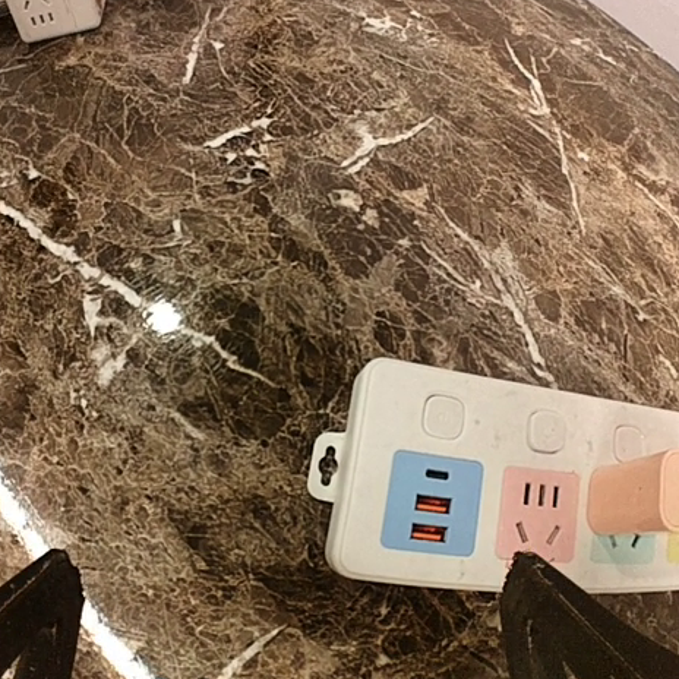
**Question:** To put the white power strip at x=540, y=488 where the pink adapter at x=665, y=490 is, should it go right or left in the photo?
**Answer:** Right

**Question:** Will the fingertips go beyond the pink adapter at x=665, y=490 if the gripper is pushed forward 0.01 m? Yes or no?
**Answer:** No

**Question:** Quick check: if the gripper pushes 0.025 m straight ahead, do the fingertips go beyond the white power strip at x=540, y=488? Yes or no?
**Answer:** No

